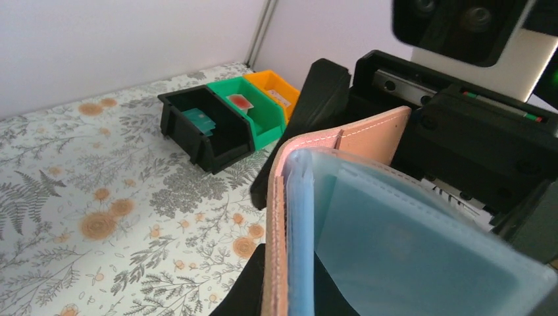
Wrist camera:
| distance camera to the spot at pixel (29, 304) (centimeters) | 32.0 |
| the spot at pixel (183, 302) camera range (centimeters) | 38.1 |
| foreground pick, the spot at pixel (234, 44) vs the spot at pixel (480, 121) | spot at pixel (480, 121) |
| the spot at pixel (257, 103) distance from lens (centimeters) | 70.5 |
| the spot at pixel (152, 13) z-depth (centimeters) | 57.7 |
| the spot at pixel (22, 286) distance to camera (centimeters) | 32.8 |
